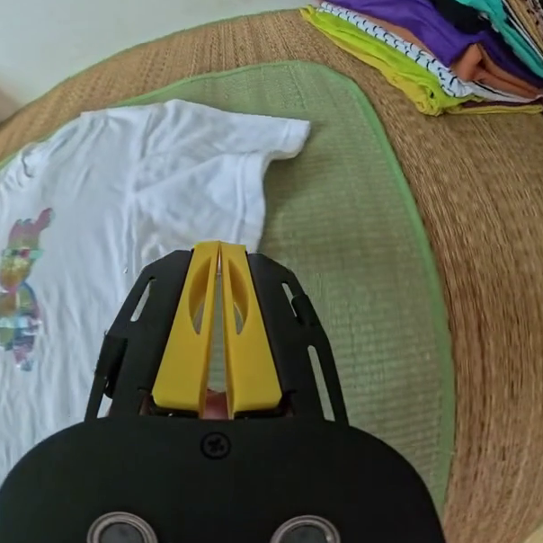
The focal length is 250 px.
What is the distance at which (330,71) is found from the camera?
0.281 metres

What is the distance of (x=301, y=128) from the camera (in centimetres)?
24.1

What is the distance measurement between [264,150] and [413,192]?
0.149 meters

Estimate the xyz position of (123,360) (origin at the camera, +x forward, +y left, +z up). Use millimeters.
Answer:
(61, 40, -26)

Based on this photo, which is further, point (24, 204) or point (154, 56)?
point (154, 56)

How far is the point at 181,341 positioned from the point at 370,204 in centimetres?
19.8

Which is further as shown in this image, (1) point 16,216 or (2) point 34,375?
(1) point 16,216

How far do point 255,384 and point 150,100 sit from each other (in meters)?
0.414

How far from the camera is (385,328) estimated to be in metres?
0.180

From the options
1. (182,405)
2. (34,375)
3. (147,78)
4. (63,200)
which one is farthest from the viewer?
(147,78)

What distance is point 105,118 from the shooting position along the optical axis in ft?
0.971

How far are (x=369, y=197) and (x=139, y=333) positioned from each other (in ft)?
0.695

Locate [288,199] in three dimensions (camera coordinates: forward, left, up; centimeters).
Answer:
(22.0, -1.6, 6.3)

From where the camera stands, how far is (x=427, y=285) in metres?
0.187

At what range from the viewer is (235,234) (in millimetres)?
210

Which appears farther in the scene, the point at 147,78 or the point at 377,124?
the point at 147,78

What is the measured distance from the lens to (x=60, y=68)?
1.184ft

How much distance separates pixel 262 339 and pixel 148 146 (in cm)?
29.0

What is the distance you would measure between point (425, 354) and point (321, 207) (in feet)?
0.475

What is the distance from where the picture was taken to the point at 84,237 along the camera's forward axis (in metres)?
0.228

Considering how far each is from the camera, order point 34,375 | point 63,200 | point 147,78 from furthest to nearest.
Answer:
point 147,78, point 63,200, point 34,375

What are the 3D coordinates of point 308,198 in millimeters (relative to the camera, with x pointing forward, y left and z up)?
(219, -35, 64)

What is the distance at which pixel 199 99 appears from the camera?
28.2cm
